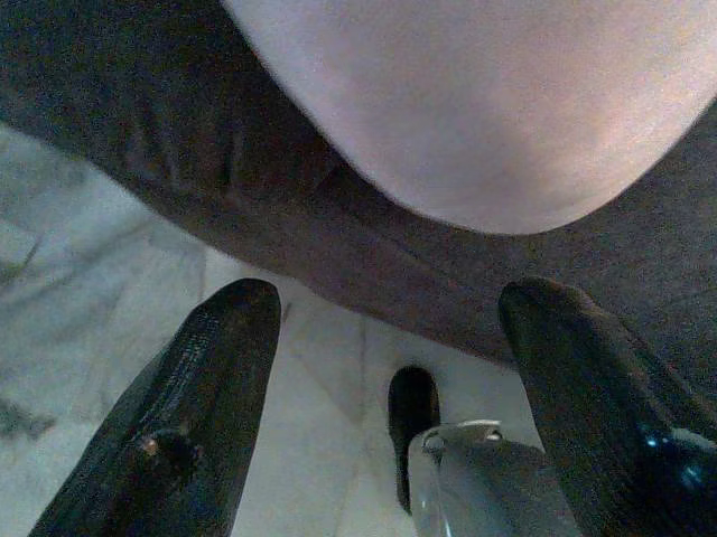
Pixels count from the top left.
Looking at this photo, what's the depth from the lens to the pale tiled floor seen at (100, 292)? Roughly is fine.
The pale tiled floor seen at (100, 292) is at a depth of 68cm.

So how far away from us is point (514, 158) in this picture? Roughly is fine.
In camera coordinates, point (514, 158) has a depth of 11cm.

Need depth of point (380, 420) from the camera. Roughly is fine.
Point (380, 420) has a depth from the camera of 64cm.

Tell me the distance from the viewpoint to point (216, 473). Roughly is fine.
The z-distance from the camera to point (216, 473) is 7cm.

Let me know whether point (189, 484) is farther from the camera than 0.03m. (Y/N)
Y

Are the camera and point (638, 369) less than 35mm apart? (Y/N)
N

